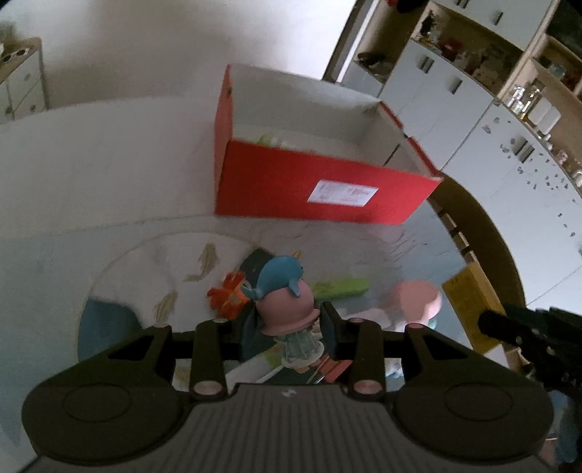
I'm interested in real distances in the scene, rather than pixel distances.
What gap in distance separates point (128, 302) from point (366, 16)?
10.176 feet

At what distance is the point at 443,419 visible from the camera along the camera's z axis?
1.63 inches

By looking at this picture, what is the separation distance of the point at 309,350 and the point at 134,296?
0.18 m

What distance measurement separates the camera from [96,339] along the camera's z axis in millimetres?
190

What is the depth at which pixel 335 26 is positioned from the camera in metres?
0.93

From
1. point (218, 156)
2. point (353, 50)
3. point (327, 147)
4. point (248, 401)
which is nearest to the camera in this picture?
point (248, 401)

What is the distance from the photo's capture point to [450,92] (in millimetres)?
1580

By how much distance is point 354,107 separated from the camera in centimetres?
43.2

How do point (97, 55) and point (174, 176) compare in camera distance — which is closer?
point (174, 176)

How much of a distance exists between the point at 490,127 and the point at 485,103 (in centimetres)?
18.7

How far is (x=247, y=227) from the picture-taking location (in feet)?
1.03

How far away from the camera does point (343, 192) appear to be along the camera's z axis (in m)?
0.31

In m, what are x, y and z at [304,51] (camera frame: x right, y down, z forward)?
(0.075, -0.864, 1.016)

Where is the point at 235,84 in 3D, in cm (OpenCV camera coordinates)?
(-8.1, -23.9, 36.0)

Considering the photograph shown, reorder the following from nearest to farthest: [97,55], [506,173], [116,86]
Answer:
[97,55] → [116,86] → [506,173]

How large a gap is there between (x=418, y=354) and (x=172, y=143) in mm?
398

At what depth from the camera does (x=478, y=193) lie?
1.59m

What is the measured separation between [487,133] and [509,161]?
0.837 ft

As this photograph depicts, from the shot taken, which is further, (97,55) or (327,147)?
(97,55)

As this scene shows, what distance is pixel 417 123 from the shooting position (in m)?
1.96

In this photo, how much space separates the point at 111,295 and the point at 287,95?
37.9 centimetres

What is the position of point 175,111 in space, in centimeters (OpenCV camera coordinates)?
(-19.6, -22.8, 40.7)

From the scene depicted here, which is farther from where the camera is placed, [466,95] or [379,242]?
[466,95]
